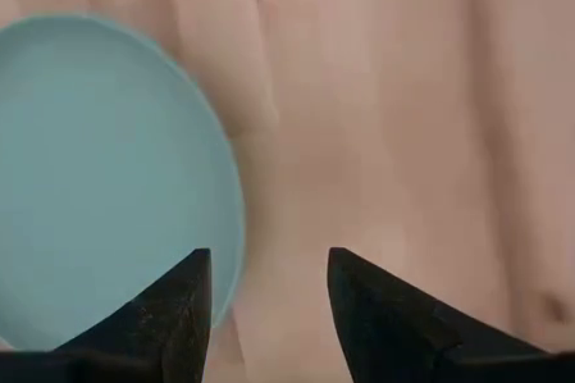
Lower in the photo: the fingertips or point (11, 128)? The fingertips are lower in the photo.
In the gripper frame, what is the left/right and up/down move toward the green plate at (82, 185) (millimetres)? It's 101mm left and 26mm down in the gripper's frame.
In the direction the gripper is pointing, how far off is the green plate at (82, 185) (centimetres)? 13.6cm or so.
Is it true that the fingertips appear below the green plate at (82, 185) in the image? Yes.
